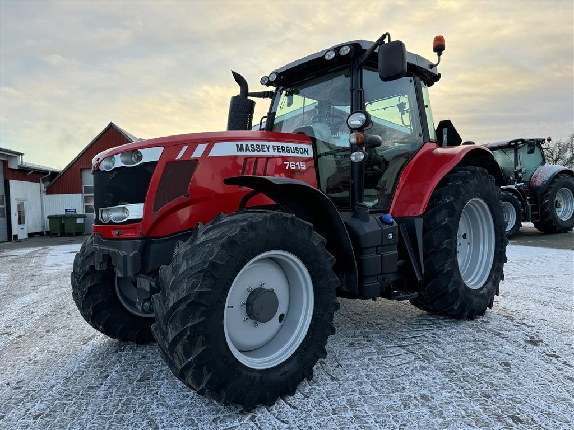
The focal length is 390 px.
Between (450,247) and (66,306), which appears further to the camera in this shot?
(66,306)

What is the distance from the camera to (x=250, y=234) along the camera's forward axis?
77.9 inches

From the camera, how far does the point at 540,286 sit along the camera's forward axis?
4336mm

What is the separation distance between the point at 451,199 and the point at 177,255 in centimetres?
222

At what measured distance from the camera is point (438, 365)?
2416 mm

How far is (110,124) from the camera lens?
19.0 metres

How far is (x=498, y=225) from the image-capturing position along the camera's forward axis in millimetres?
3609

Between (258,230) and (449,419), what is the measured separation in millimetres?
1296

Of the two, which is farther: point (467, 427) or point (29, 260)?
point (29, 260)

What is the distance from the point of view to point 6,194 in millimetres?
16375

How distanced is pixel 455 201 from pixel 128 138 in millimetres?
18693

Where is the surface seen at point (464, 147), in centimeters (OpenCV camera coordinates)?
(160, -61, 349)

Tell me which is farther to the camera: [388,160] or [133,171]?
[388,160]

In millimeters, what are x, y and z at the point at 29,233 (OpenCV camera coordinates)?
(-11705, 828, 17672)

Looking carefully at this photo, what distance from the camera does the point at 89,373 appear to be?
245 cm

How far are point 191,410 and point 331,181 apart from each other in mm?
1845

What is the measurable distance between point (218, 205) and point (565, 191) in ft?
34.8

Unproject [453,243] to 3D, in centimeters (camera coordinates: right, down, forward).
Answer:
(129, 22, 301)

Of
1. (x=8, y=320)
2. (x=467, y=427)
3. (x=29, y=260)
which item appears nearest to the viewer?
(x=467, y=427)

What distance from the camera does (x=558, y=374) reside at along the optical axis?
226 cm

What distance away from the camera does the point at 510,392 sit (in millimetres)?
2076

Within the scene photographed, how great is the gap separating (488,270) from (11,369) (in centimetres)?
380

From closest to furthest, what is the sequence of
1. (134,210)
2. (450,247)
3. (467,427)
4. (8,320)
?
(467,427) < (134,210) < (450,247) < (8,320)
